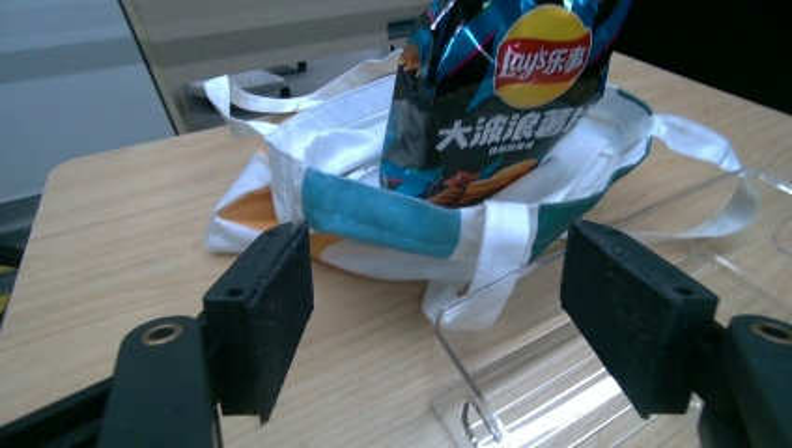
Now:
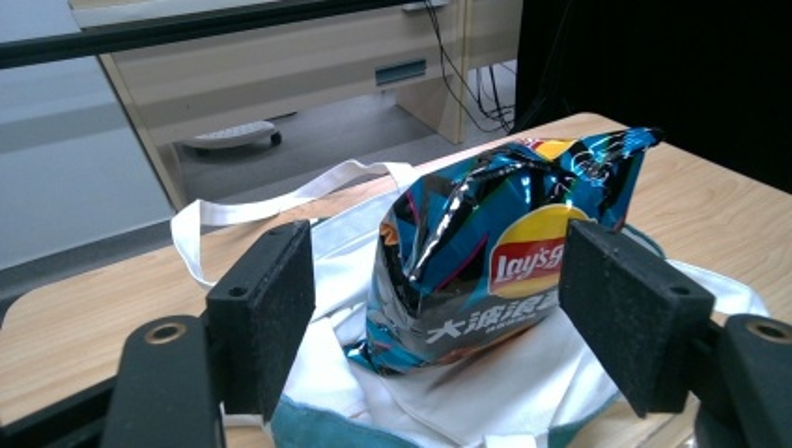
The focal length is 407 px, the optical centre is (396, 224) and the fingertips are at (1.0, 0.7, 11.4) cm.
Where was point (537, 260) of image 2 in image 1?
[536, 60]
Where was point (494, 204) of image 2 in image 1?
[503, 1]
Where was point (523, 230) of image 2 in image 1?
[527, 26]
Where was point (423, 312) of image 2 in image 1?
[436, 100]
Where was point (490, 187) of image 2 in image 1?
out of view
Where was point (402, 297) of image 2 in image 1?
[419, 96]
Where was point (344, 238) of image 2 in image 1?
[361, 112]
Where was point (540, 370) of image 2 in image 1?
[535, 196]
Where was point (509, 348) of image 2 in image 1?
[508, 189]
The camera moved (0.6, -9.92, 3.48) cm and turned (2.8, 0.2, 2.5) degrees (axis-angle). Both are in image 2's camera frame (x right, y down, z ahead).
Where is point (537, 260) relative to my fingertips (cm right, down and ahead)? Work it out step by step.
Match in image 1: (536, 60)
Lens distortion: small
Corrected for the turn = (536, 60) rotated by (-2.8, -0.2, -2.5) degrees = (525, 77)
Parallax in y = 77 − 260 = -183 px
Pixels from centre = 77 − 224 = -147 px
Depth = (focal length × move down − pixels from centre × move ahead) ÷ parallax = (407 × (-9.92) − (-147) × 3.48) ÷ (-183) = (-4037.44 − (-511.56)) ÷ (-183) = -3525.88 ÷ (-183) = 19.3 cm
Right of the camera = (x − centre x) × depth ÷ focal length = (537 − 396) × 19.3 ÷ 407 = 6.7 cm
Down from the camera = (y − centre y) × depth ÷ focal length = (260 − 224) × 19.3 ÷ 407 = 1.7 cm
From the fingertips = (right, down, depth) − fingertips = (6.7, 1.7, 19.3) − (1.0, 0.7, 11.4) = (5.7, 1.0, 7.9) cm
Between the fingers? no
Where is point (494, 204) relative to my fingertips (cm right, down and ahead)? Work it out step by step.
Match in image 1: (503, 1)
Lens distortion: small
Corrected for the turn = (503, 1) rotated by (-2.8, -0.2, -2.5) degrees = (490, 22)
Parallax in y = 22 − 204 = -182 px
Pixels from centre = 22 − 224 = -202 px
Depth = (focal length × move down − pixels from centre × move ahead) ÷ parallax = (407 × (-9.92) − (-202) × 3.48) ÷ (-182) = (-4037.44 − (-702.96)) ÷ (-182) = -3334.48 ÷ (-182) = 18.3 cm
Right of the camera = (x − centre x) × depth ÷ focal length = (494 − 396) × 18.3 ÷ 407 = 4.4 cm
Down from the camera = (y − centre y) × depth ÷ focal length = (204 − 224) × 18.3 ÷ 407 = -0.9 cm
From the fingertips = (right, down, depth) − fingertips = (4.4, -0.9, 18.3) − (1.0, 0.7, 11.4) = (3.4, -1.6, 6.9) cm
Between the fingers? no
